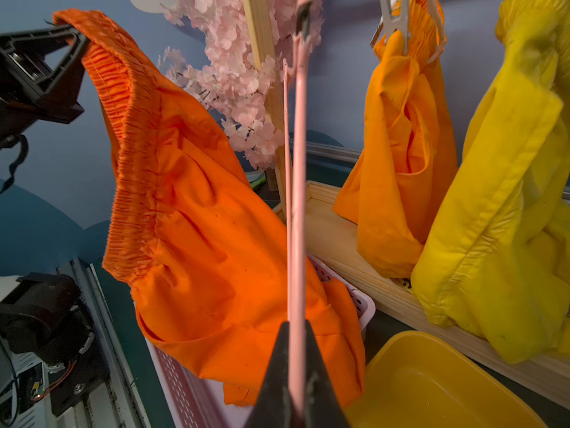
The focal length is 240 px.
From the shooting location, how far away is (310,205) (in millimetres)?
705

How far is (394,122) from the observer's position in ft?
0.644

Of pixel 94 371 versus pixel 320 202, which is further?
pixel 320 202

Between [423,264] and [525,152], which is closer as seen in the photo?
[525,152]

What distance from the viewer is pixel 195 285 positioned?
0.772ft

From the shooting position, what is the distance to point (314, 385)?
6.9 cm

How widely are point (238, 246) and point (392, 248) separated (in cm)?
16.8

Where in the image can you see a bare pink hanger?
[298, 185]

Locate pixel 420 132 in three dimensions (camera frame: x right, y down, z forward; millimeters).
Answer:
(124, -70, 213)

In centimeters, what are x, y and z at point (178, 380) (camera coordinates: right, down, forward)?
(-14.7, 21.3, 34.4)

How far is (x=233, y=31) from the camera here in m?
0.452

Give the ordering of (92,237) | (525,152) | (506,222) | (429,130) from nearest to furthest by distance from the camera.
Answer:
(525,152) < (506,222) < (429,130) < (92,237)

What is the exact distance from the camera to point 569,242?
36.4 centimetres

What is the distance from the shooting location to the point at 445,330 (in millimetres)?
347

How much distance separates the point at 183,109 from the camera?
0.803 ft

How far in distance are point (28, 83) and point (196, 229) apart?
0.680ft

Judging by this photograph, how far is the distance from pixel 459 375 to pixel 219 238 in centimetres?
32.3

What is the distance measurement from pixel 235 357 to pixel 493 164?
0.793 ft
